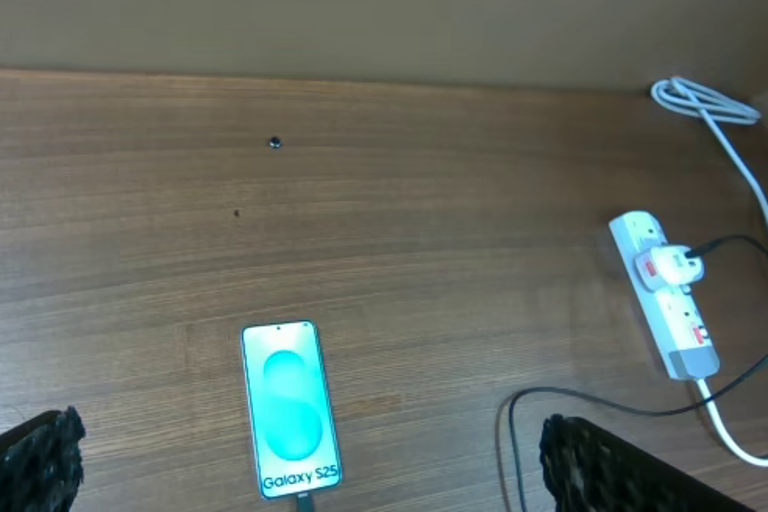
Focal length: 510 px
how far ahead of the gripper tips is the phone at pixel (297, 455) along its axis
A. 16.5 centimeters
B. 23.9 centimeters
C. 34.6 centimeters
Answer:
B
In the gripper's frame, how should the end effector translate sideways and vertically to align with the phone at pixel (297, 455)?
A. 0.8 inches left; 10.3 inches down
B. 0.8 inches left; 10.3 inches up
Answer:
A
